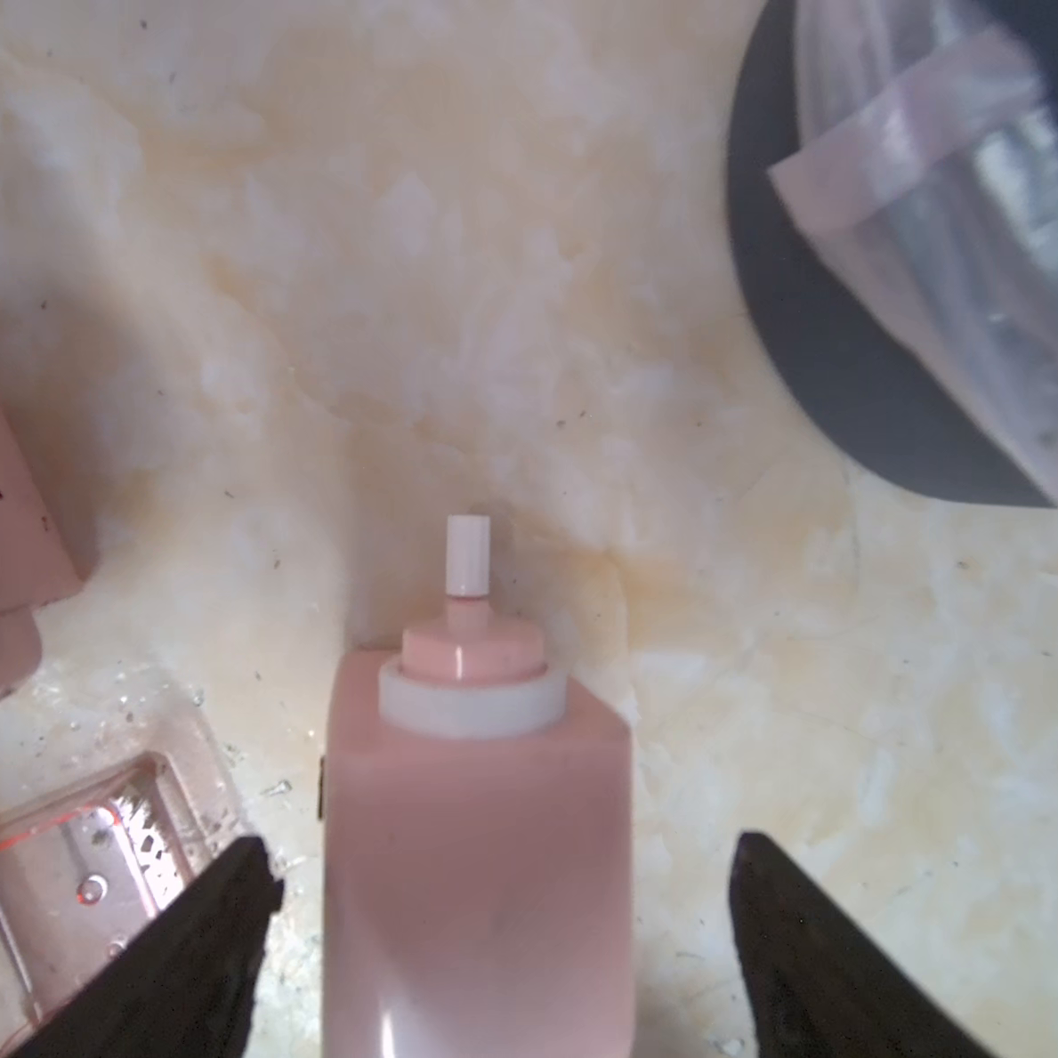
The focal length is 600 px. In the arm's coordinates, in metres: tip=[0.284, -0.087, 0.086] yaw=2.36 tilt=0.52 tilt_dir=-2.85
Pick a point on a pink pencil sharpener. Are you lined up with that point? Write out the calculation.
Pink pencil sharpener: pixel (480, 834)
Spot straight below the gripper: (497, 867)
Error right in the picture: about -0.002 m
Error up in the picture: about 0.005 m
Picture right, in the arm's axes = (cos(yaw), sin(yaw)) = (cos(2.36), sin(2.36)) = (-0.710, 0.704)
Picture up, in the arm's axes = (-sin(yaw), cos(yaw)) = (-0.704, -0.710)
Move = error right * picture right + error up * picture up = -0.002 * (-0.710, 0.704) + 0.005 * (-0.704, -0.710) = (-0.002, -0.005) m
Goal = tip + move = (0.284, -0.087) + (-0.002, -0.005) = (0.282, -0.092) m
Distance to move = sqrt((-0.002)^2 + (-0.005)^2) = 0.005 m
Lined up (within 0.02 m)? 0.005 < 0.02, so yes
